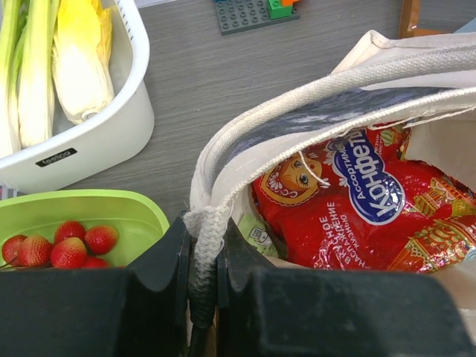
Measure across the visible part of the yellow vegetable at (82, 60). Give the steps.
Physical size ≈ 7.8 cm
Edges: (53, 62), (108, 60)
Apparent size = sqrt((108 - 53)^2 + (62 - 60)^2) = 55 px
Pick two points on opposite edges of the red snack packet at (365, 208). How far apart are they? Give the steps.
Physical size ≈ 18.9 cm
Edges: (278, 234), (458, 182)
Apparent size = sqrt((458 - 278)^2 + (234 - 182)^2) = 187 px
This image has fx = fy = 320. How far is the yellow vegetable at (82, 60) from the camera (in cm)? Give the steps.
Distance = focal length * physical size / apparent size = 320 * 7.8 / 55 = 45.4 cm
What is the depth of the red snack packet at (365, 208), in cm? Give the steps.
Distance = focal length * physical size / apparent size = 320 * 18.9 / 187 = 32.3 cm
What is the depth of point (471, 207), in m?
0.304
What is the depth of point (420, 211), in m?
0.315
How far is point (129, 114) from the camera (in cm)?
36.8
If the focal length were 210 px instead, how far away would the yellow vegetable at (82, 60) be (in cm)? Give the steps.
Distance = focal length * physical size / apparent size = 210 * 7.8 / 55 = 29.8 cm
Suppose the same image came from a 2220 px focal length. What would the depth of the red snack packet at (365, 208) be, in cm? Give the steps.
Distance = focal length * physical size / apparent size = 2220 * 18.9 / 187 = 224.4 cm
